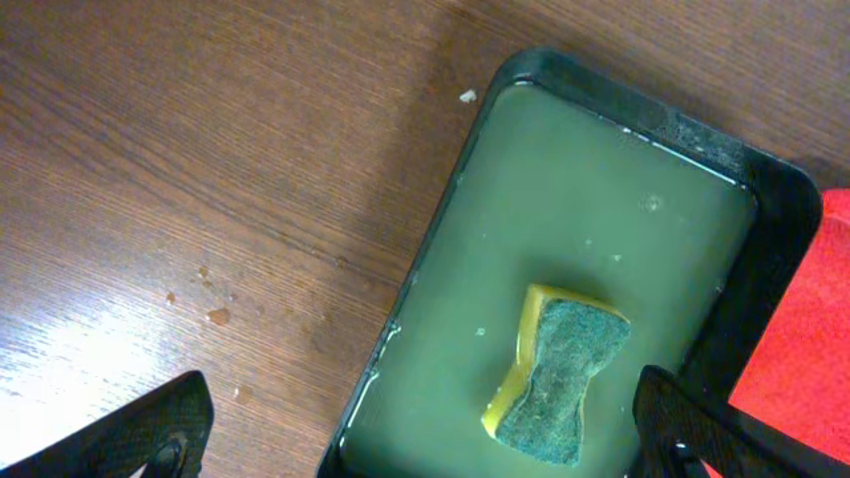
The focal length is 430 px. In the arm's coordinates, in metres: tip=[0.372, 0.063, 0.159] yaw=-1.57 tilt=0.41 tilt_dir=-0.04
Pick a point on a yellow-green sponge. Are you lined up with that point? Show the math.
Yellow-green sponge: pixel (574, 331)
Where the gripper would land: (420, 283)
Gap right in the image ≈ 0.086 m
Gap up in the image ≈ -0.023 m
Image right, in the arm's axes = (cos(yaw), sin(yaw)) = (cos(-1.57), sin(-1.57)) = (0.001, -1.000)
Image up, in the arm's axes = (-sin(yaw), cos(yaw)) = (1.000, 0.001)
Move = gap right * image right + gap up * image up = 0.086 * (0.001, -1.000) + (-0.023) * (1.000, 0.001) = (-0.023, -0.086) m
New position = tip + move = (0.372, 0.063) + (-0.023, -0.086) = (0.349, -0.023) m
Distance to move = sqrt((-0.023)^2 + (-0.086)^2) = 0.089 m
Lined up (within 0.02 m)? 0.089 >= 0.02, so no
